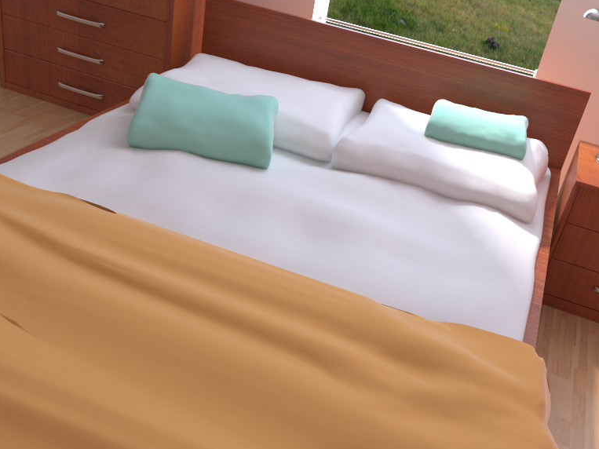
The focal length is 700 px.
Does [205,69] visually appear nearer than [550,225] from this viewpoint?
No

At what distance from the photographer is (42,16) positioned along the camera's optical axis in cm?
278

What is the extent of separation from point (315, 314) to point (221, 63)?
55.1 inches

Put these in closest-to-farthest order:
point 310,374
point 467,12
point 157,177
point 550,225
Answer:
1. point 310,374
2. point 157,177
3. point 550,225
4. point 467,12

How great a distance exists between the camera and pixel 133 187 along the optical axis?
178 centimetres

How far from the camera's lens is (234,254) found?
1.53 m

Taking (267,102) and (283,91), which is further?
(283,91)

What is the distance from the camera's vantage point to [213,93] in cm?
210

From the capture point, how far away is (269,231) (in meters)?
1.69

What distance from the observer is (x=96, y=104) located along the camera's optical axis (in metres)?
2.86

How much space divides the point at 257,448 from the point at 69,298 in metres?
0.48

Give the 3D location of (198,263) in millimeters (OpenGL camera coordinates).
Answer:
(-214, -82, -1466)

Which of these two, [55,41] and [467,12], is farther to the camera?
[467,12]

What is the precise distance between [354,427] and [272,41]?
1833 mm

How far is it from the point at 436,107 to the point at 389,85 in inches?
13.1

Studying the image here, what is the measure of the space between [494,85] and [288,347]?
1.49 meters

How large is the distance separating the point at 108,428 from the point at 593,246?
61.2 inches

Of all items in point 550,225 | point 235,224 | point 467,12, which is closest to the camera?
point 235,224

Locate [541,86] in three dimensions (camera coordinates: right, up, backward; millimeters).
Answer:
(812, 462, -2354)

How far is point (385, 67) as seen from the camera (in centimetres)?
252

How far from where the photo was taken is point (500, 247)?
5.84ft

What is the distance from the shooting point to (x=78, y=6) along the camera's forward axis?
270 centimetres

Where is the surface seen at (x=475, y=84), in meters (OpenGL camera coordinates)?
(0.61, 0.49, -2.43)
